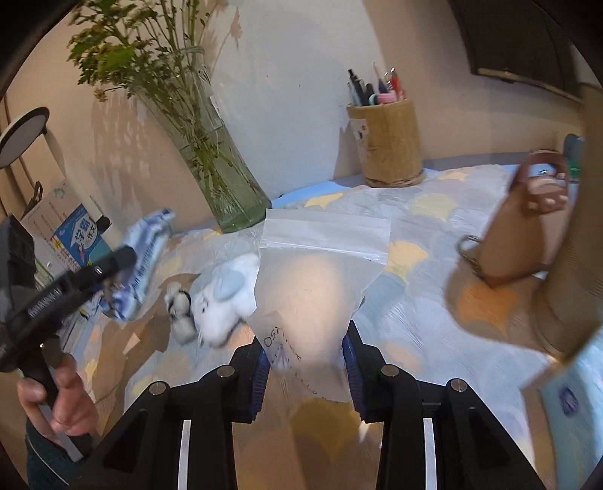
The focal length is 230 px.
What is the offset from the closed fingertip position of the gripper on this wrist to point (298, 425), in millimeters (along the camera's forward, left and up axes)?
(0, 5, -70)

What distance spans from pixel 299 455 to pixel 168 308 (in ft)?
0.612

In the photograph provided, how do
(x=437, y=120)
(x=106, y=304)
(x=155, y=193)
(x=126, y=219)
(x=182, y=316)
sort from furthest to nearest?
(x=126, y=219), (x=155, y=193), (x=437, y=120), (x=182, y=316), (x=106, y=304)

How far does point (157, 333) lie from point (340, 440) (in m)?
0.243

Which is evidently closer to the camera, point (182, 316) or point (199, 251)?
point (182, 316)

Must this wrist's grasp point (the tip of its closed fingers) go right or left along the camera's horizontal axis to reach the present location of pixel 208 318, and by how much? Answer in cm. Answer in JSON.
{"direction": "left", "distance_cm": 8.6}

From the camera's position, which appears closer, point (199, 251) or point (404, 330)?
point (404, 330)

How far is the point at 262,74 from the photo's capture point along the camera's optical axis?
0.815 feet

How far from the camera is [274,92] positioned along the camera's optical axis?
0.888 ft

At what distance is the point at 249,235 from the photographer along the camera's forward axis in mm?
311

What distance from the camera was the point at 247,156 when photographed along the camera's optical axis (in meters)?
0.344

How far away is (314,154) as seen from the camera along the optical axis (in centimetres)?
34.3

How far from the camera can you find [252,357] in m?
0.085

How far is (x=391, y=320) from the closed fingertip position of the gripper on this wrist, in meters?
0.072

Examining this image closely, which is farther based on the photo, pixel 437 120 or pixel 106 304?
pixel 437 120

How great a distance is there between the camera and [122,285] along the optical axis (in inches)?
6.12

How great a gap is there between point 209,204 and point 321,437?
336 millimetres

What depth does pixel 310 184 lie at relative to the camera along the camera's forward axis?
0.381 metres

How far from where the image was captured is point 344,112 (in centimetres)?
29.1

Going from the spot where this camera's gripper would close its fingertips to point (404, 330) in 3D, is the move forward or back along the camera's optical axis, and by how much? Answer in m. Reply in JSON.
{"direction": "forward", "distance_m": 0.023}

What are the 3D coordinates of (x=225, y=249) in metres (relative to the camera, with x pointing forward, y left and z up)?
(0.311, 0.110, 0.024)

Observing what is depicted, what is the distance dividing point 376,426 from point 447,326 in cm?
8.4

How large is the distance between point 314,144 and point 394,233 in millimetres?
207

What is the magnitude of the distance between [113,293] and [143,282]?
31 mm

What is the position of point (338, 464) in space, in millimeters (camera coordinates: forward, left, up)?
(102, -21, -121)

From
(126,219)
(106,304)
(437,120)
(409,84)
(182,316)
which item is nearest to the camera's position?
(106,304)

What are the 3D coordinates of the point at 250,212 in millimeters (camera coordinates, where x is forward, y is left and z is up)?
(339, 82, 82)
